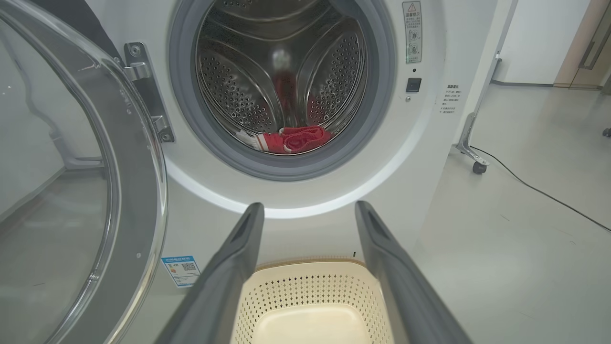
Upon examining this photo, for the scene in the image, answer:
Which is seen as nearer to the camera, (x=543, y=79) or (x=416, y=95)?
(x=416, y=95)

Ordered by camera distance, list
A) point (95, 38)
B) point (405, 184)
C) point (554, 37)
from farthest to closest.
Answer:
point (554, 37) → point (405, 184) → point (95, 38)

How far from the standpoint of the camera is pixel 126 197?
237 millimetres

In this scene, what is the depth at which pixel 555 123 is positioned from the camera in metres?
1.56

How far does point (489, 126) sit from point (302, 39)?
152.9 centimetres

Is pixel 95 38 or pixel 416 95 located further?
pixel 416 95

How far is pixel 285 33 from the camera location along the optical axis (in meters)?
0.55

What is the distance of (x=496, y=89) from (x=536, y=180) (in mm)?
2073

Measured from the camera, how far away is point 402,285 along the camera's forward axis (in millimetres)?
61

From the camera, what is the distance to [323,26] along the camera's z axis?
50.8cm

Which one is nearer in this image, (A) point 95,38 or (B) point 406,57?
(A) point 95,38

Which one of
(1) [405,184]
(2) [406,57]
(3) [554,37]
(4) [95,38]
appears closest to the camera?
(4) [95,38]

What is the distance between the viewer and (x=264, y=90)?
660mm

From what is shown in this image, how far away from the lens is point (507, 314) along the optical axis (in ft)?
1.60

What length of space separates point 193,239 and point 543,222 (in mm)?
1052

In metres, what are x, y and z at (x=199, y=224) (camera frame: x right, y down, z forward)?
(-0.188, 0.101, 0.419)

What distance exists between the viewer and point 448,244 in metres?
0.67

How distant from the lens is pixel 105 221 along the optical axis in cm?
22.7

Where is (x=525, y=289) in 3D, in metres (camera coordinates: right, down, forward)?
(0.539, 0.294, 0.539)

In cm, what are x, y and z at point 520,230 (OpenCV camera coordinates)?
(68.6, 19.4, 71.1)

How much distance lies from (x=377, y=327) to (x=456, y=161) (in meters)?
0.95

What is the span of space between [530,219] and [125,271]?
1082 mm

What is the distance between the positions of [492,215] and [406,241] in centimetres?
48.1
